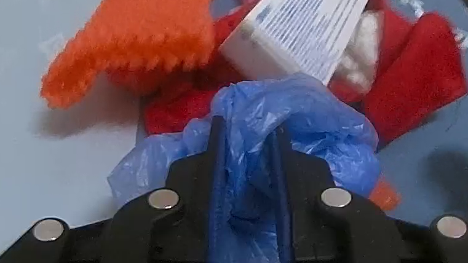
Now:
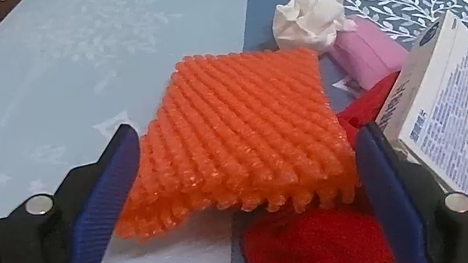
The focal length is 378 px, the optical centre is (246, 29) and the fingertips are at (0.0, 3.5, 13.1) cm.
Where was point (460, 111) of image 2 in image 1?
[309, 11]
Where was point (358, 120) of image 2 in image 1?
[232, 22]
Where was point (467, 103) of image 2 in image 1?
[318, 8]
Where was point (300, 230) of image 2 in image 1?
[186, 104]
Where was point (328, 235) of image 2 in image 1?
[204, 103]
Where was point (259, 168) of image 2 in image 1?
[141, 37]
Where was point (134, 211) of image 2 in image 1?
[58, 78]
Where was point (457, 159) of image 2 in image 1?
[301, 42]
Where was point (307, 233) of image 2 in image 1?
[191, 105]
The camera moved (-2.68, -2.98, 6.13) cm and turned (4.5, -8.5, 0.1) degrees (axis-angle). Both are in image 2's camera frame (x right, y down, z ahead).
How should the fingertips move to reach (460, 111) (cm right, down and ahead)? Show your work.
In image 1: (309, 11)
Lens distortion: too large to triangulate
Depth by eye ~ 14.3 cm
Right of the camera ~ 9.3 cm
Down from the camera ~ 3.6 cm
From the fingertips = (right, down, depth) - fingertips = (9.3, 3.6, 14.3) - (0.0, 3.5, 13.1) = (9.3, 0.1, 1.2) cm
Would the fingertips close on that exact spot? no
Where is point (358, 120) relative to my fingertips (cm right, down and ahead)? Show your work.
In image 1: (232, 22)
Lens distortion: small
Corrected for the turn = (232, 22) rotated by (-4.5, 8.5, -0.1) degrees = (288, 52)
Parallax in x = 288 - 358 = -70 px
Pixels from centre = 288 - 246 = 42 px
Depth = (focal length * move right - pixels from centre * move ahead) / parallax = (378 * (-2.68) - 42 * 6.13) / (-70) = (-1013.04 - 257.46) / (-70) = -1270.5 / (-70) = 18.1 cm
Right of the camera ~ 5.6 cm
Down from the camera ~ 4.6 cm
From the fingertips = (right, down, depth) - fingertips = (5.6, 4.6, 18.1) - (0.0, 3.5, 13.1) = (5.6, 1.1, 5.0) cm
Would the fingertips close on that exact spot? no
